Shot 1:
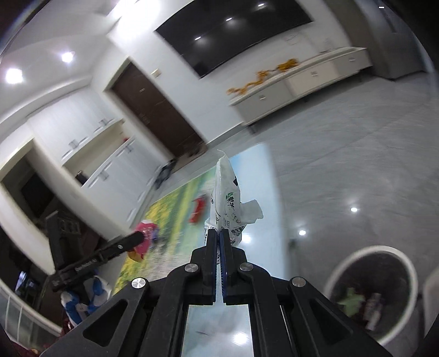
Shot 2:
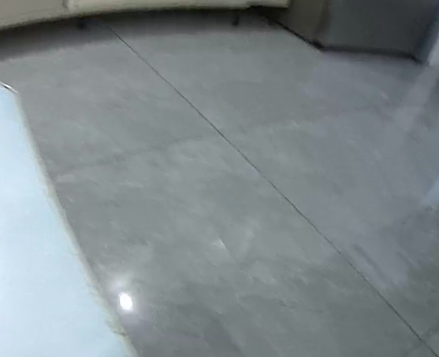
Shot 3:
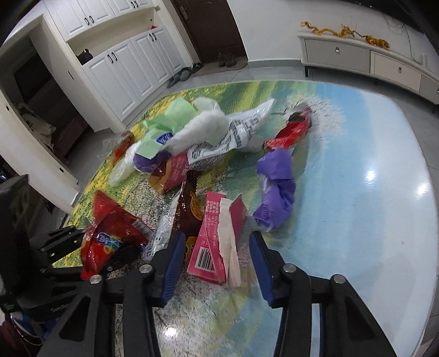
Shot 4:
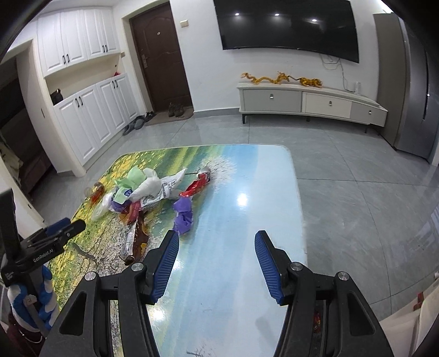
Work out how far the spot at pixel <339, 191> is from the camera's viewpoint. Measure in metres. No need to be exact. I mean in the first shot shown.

Approx. 0.7 m.

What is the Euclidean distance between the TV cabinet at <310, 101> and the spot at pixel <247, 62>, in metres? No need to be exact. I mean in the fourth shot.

Approx. 0.8 m.

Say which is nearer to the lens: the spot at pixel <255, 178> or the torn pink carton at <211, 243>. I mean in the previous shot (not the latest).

The torn pink carton at <211, 243>.

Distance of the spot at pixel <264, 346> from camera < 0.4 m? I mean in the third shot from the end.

Nope.

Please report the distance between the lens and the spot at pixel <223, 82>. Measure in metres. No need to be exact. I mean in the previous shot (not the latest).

Approx. 1.6 m.

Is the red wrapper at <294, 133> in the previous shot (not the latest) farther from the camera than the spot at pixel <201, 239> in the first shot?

Nope.

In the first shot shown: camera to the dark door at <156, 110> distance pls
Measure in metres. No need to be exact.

Approx. 2.6 m.

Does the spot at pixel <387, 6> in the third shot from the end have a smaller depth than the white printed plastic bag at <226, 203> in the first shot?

Nope.

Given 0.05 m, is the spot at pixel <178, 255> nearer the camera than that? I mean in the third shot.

Nope.

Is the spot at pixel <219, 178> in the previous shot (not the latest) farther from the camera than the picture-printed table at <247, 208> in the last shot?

Nope.

